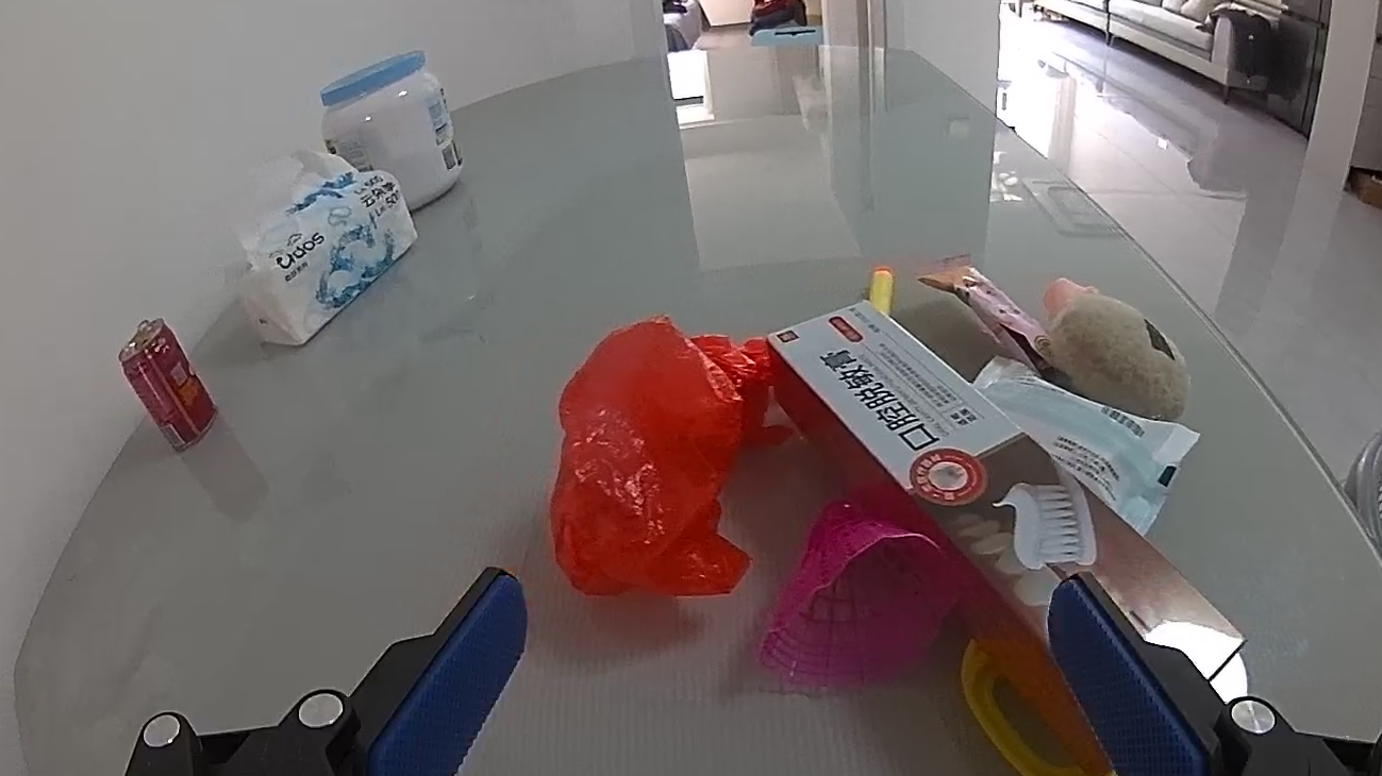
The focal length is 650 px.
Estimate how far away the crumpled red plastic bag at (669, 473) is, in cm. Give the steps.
Real size: about 8.9 cm
Endpoints: (660, 592), (680, 333)
Size in pixels = sqrt((680 - 660)^2 + (592 - 333)^2) = 260 px
Distance from the camera = focal length * real size / size in pixels = 650 * 8.9 / 260 = 22.2 cm
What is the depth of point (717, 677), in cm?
21.7
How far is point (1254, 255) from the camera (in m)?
1.880
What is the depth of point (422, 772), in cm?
6.7
